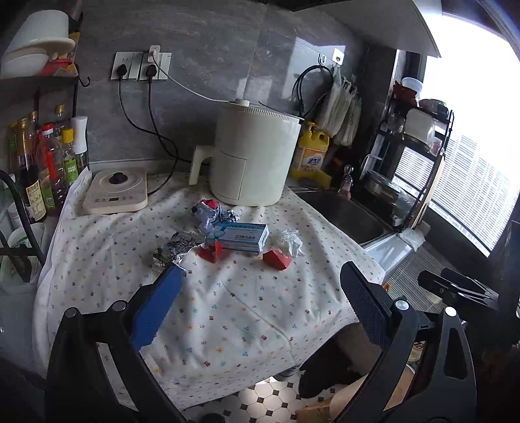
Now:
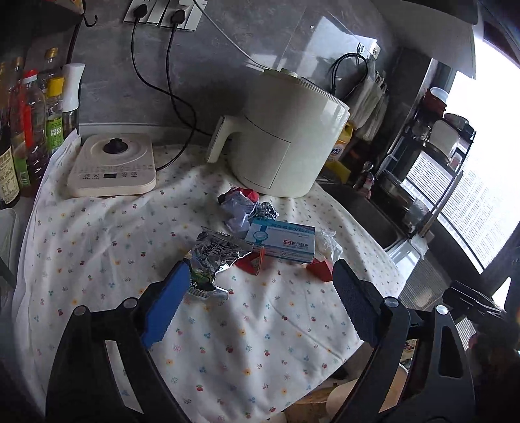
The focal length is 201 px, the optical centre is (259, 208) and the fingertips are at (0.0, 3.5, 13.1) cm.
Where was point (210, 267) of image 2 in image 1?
[174, 253]
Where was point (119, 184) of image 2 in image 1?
[120, 204]
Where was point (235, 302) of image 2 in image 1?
[192, 279]
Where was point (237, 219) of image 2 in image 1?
[203, 223]
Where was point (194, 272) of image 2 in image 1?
[163, 256]
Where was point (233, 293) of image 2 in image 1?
[191, 273]
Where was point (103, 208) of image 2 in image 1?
[109, 221]
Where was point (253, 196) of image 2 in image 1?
[213, 204]
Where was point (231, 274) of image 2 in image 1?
[192, 260]
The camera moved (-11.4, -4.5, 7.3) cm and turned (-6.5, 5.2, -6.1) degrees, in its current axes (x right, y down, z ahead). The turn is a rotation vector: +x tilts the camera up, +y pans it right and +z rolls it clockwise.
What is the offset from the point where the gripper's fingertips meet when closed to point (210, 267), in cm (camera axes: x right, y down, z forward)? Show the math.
Same point in image 1: (174, 253)
Lens distortion: too large to triangulate
Depth ≈ 21.7 cm
Right of the camera ≈ -5.7 cm
Down from the camera ≈ 6.7 cm
From the fingertips = (right, down, depth) − fingertips = (-5.7, 6.7, 21.7) − (0.0, 3.5, 13.1) = (-5.7, 3.2, 8.6) cm
Would the fingertips close on that exact spot? no
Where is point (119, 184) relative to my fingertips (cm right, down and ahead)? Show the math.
Same point in image 1: (120, 204)
Lens distortion: too large to triangulate
Depth ≈ 25.7 cm
Right of the camera ≈ -22.0 cm
Down from the camera ≈ -3.7 cm
From the fingertips = (right, down, depth) − fingertips = (-22.0, -3.7, 25.7) − (0.0, 3.5, 13.1) = (-22.0, -7.2, 12.6) cm
Would the fingertips close on that exact spot? no
